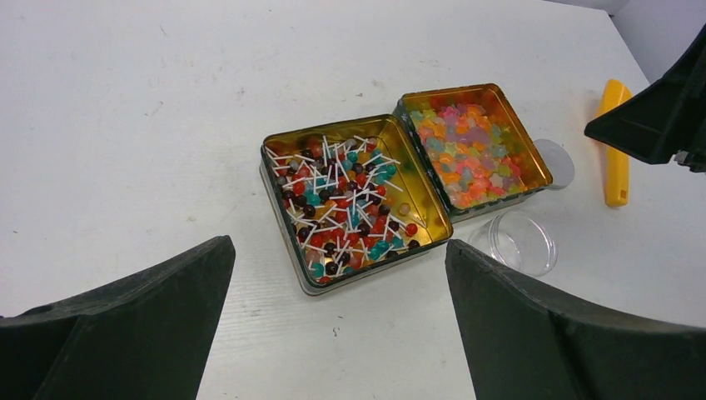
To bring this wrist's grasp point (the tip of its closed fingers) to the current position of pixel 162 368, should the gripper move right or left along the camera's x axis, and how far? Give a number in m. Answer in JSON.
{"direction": "left", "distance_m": 0.045}

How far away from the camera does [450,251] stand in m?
0.143

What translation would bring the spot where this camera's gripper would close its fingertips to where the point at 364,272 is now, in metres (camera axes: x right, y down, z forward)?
(0.018, 0.051, 0.212)

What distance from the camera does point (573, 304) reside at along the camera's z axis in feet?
0.264

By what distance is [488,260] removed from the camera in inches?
4.44

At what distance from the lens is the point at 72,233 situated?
1.130ft

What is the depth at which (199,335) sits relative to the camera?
0.116 meters

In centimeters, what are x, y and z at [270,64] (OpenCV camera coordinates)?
(-11.1, -19.2, 49.2)

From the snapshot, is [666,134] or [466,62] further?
[466,62]

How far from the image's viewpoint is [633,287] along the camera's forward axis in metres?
0.504

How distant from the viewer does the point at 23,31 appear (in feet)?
1.362

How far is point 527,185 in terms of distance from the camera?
0.503m

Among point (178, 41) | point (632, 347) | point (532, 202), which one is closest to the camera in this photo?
point (632, 347)

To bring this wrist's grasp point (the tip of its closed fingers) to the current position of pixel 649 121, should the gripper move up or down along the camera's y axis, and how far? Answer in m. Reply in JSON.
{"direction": "up", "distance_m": 0.084}

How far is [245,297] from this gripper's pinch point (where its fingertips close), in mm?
249

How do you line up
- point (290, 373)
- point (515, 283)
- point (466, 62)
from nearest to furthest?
point (515, 283), point (290, 373), point (466, 62)

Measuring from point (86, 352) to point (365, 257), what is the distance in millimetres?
337

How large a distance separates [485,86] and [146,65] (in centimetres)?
45.4

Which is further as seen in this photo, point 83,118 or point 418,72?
point 418,72

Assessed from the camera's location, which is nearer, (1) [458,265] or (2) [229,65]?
(1) [458,265]

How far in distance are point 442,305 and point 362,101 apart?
0.293m

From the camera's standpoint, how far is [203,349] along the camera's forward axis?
0.121 metres

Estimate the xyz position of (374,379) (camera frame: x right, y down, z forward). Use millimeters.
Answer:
(24, 177, 364)

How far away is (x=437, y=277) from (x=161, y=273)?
37.1cm

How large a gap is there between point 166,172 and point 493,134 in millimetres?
441

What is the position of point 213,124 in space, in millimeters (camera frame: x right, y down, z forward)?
(-165, -96, 432)
